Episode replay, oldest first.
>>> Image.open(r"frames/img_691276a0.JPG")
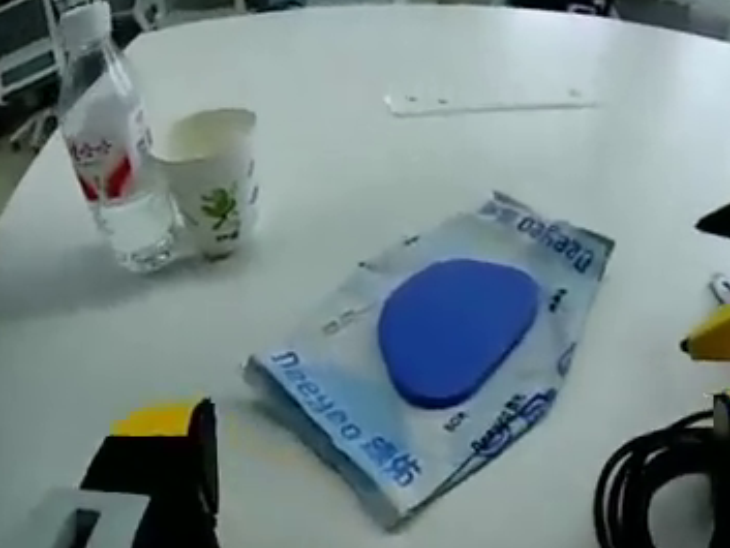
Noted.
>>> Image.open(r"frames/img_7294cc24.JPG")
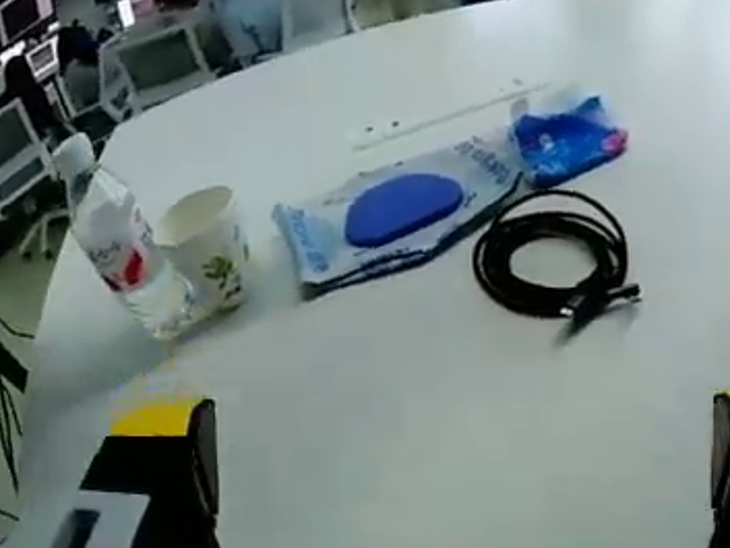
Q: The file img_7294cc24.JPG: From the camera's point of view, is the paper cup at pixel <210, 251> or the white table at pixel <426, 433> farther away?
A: the paper cup
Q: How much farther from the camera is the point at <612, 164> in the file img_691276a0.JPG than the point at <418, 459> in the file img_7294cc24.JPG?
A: 0.143 meters
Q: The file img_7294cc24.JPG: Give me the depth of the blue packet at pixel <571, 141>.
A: 0.395 meters
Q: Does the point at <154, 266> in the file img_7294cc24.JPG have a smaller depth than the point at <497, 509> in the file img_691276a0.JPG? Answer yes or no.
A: no
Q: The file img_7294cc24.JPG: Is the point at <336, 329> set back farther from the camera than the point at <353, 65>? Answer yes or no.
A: no
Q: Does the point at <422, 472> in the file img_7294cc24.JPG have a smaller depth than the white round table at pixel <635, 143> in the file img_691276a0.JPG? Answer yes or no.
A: yes
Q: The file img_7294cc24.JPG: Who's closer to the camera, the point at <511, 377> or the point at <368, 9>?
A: the point at <511, 377>
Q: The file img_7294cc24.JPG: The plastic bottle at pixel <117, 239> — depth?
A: 0.280 meters
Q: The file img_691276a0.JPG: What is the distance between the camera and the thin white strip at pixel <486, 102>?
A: 0.472 meters
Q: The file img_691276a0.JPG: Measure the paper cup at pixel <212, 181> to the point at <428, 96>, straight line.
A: 0.323 meters
